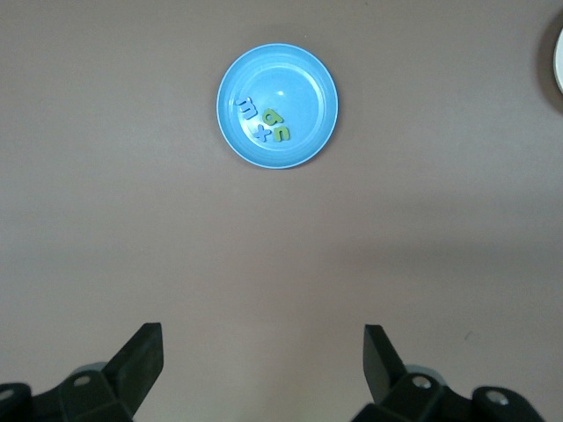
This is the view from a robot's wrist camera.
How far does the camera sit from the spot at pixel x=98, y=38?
22.9 inches
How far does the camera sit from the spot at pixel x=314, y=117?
22.6 inches
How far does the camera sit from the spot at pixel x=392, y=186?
23.1 inches
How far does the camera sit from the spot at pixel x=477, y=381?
24.7 inches
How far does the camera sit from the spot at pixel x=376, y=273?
24.0 inches
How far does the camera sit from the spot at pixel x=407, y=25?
21.7 inches
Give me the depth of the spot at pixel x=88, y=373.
4.2 inches
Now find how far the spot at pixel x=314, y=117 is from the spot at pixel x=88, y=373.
20.7 inches
